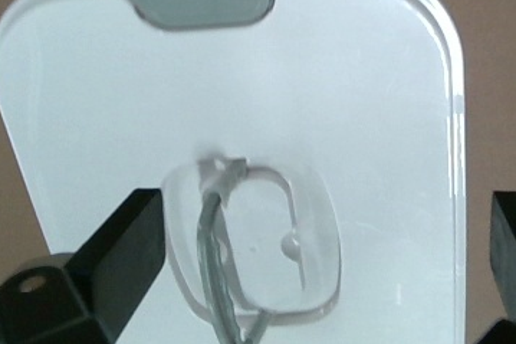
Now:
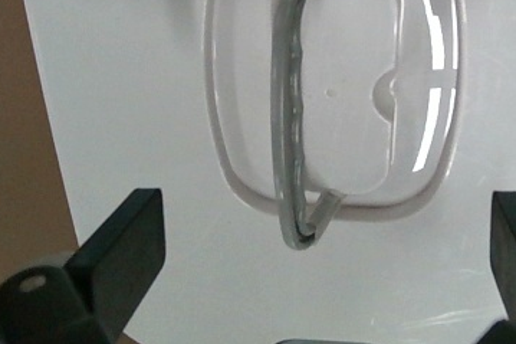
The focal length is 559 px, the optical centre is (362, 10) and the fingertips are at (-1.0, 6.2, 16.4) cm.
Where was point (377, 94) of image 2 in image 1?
[284, 246]
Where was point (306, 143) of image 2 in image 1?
[241, 281]
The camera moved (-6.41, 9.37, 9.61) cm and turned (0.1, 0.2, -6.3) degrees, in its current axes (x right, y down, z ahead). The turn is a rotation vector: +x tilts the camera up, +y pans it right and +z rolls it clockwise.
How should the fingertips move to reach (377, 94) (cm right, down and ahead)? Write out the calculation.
In image 1: (284, 246)
Lens distortion: small
With the camera's turn undone = (284, 246) rotated by (-0.1, -0.2, 6.3) degrees = (256, 237)
Disparity in y = 237 - 94 = 143 px
Pixels from centre = 237 - 10 = 227 px
Depth = (focal length * move down - pixels from centre * move ahead) / disparity = (559 * 9.37 - 227 * 9.61) / 143 = (5237.83 - 2181.47) / 143 = 3056.36 / 143 = 21.4 cm
Right of the camera = (x - centre x) * depth / focal length = (377 - 362) * 21.4 / 559 = 0.6 cm
Down from the camera = (y - centre y) * depth / focal length = (94 - 10) * 21.4 / 559 = 3.2 cm
Offset = (right, down, depth) - fingertips = (0.6, 3.2, 21.4) - (-1.0, 6.2, 16.4) = (1.6, -3.0, 5.0) cm
Between the fingers? no
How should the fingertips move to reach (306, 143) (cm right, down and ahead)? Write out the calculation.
In image 1: (241, 281)
Lens distortion: small
With the camera's turn undone = (241, 281) rotated by (-0.1, -0.2, 6.3) degrees = (210, 267)
Disparity in y = 267 - 143 = 124 px
Pixels from centre = 267 - 10 = 257 px
Depth = (focal length * move down - pixels from centre * move ahead) / disparity = (559 * 9.37 - 257 * 9.61) / 124 = (5237.83 - 2469.77) / 124 = 2768.06 / 124 = 22.3 cm
Right of the camera = (x - centre x) * depth / focal length = (306 - 362) * 22.3 / 559 = -2.2 cm
Down from the camera = (y - centre y) * depth / focal length = (143 - 10) * 22.3 / 559 = 5.3 cm
Offset = (right, down, depth) - fingertips = (-2.2, 5.3, 22.3) - (-1.0, 6.2, 16.4) = (-1.2, -0.9, 5.9) cm
Between the fingers? no
